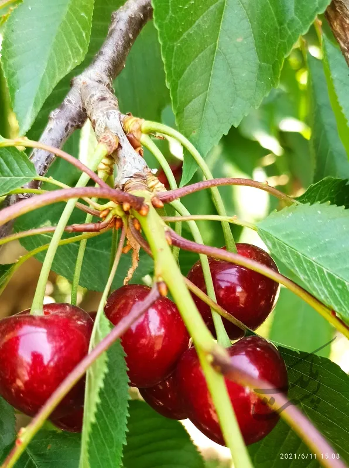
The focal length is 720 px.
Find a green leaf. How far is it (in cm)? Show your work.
Location: (70, 251)
Edge pixels: (17, 219), (139, 280)
Size in pixels = √((139 − 17)² + (280 − 219)²) = 136 px
Actual size ≈ 4.3 cm
Distance = focal length × actual size ÷ size in pixels = 720 × 4.3 ÷ 136 = 22.8 cm
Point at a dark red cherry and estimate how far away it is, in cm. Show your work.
Location: (239, 395)
Edge pixels: (186, 409), (284, 368)
Size in pixels = √((284 − 186)² + (409 − 368)²) = 106 px
Actual size ≈ 2.2 cm
Distance = focal length × actual size ÷ size in pixels = 720 × 2.2 ÷ 106 = 14.9 cm
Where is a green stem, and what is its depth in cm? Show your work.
Location: (60, 233)
Edge pixels: (30, 312), (99, 144)
Size in pixels = √((99 − 30)² + (312 − 144)²) = 182 px
Actual size ≈ 4.0 cm
Distance = focal length × actual size ÷ size in pixels = 720 × 4.0 ÷ 182 = 15.8 cm
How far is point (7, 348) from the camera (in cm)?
14.5
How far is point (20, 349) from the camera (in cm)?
14.5
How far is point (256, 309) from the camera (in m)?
0.17
